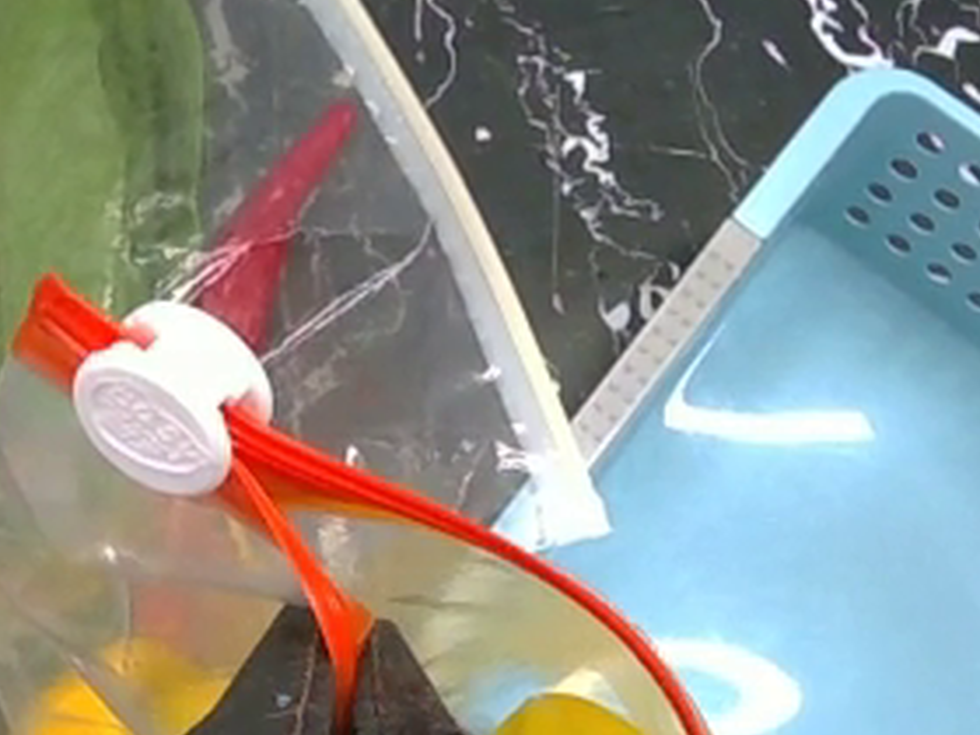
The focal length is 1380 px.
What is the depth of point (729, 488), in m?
0.417
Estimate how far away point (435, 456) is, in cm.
34.5
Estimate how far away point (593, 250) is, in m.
0.436
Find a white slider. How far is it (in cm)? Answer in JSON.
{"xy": [155, 393], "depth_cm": 11.6}
